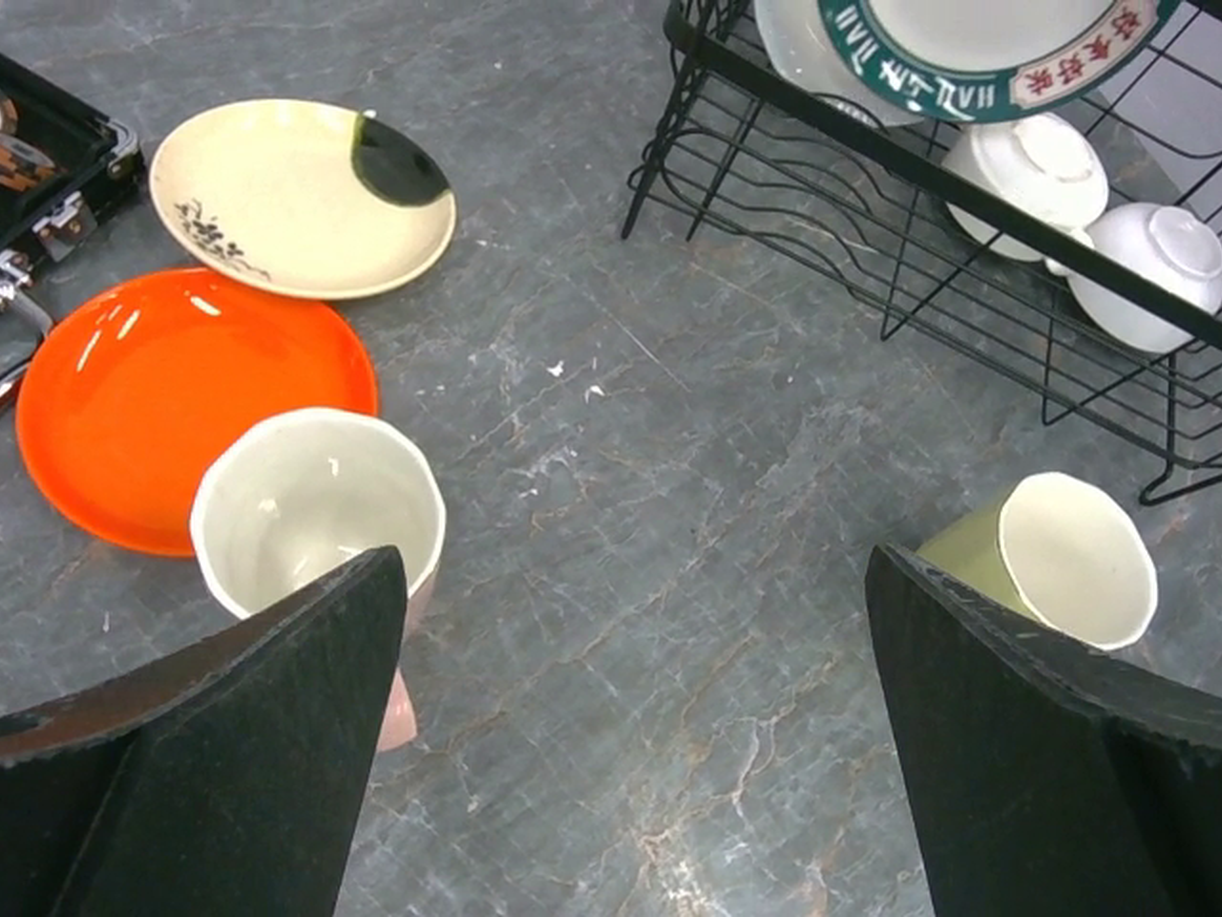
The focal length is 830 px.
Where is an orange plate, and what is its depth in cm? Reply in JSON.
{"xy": [186, 354], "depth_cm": 39.7}
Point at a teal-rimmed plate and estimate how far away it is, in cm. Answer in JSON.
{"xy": [963, 58], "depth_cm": 51.4}
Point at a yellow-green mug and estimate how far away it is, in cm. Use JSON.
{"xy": [1047, 553], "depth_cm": 39.7}
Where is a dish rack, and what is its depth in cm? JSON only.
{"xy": [766, 180], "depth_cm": 57.0}
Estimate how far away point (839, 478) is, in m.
0.485
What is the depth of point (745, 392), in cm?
49.2
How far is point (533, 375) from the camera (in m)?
0.456
